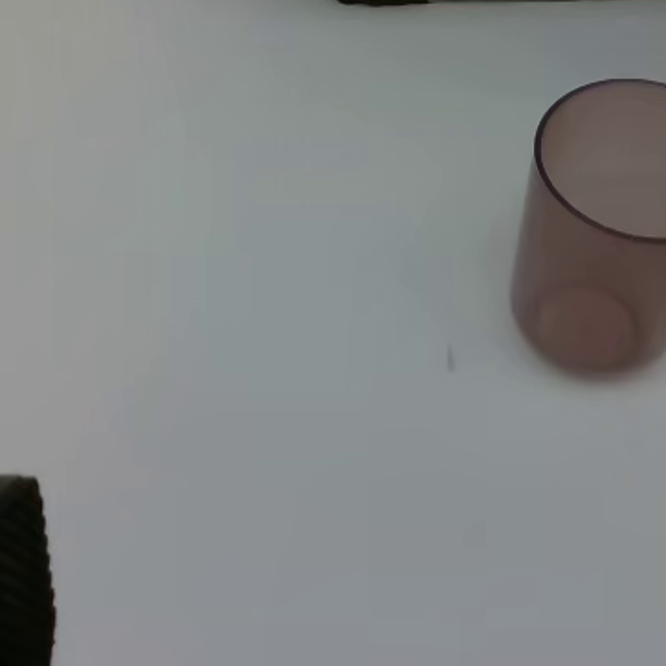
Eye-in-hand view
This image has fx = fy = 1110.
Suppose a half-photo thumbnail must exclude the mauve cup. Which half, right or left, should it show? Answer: left
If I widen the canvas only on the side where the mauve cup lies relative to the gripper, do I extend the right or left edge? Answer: right
